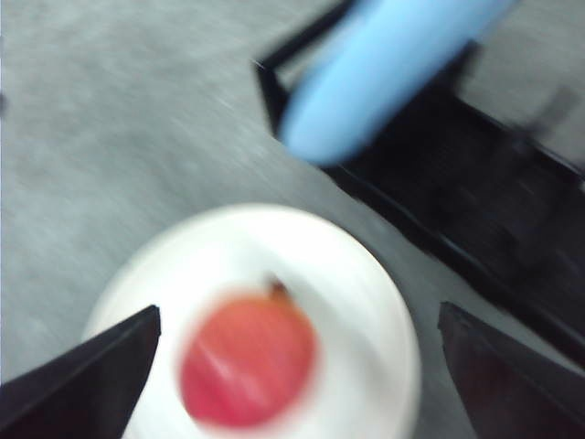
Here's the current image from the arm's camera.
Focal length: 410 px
The pomegranate at column 248, row 358 or the white plate at column 356, row 274: which one is nearer the camera? the pomegranate
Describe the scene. A round red object with a small stem sits on a white plate on a grey surface. Behind it is a black container or rack with a light blue object resting on its edge. The image is blurry, and dark gripper fingers show at the bottom corners.
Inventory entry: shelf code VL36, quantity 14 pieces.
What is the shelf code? The shelf code is VL36.
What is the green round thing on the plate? The round thing on the plate is red, not green, and looks like a fruit with a small stem.
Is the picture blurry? Yes, it is.
What's the spatial distance between the pomegranate at column 248, row 358 and the spot at pixel column 542, row 91? No need to be exact. approx. 31 centimetres
